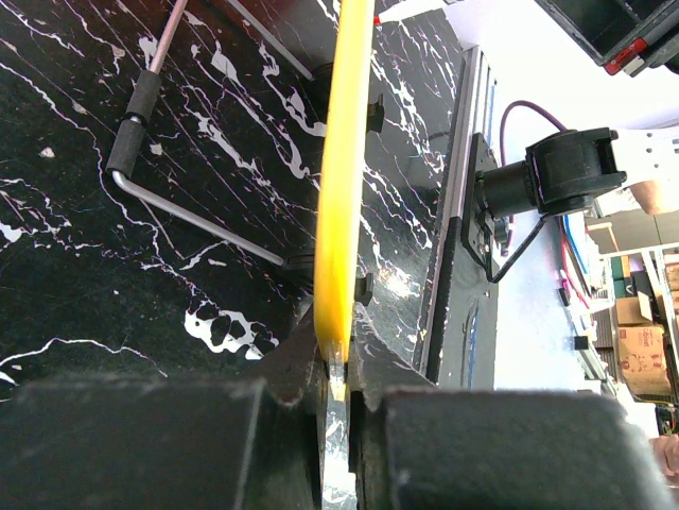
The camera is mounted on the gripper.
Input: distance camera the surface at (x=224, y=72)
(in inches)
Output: About 9.9 in
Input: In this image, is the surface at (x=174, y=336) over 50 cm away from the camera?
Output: No
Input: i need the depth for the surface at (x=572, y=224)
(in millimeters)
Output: About 875 mm
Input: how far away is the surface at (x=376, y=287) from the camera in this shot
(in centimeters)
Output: About 33.4 cm
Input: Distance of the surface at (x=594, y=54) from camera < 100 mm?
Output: No
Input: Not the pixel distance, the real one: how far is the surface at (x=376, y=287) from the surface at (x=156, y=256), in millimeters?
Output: About 181 mm
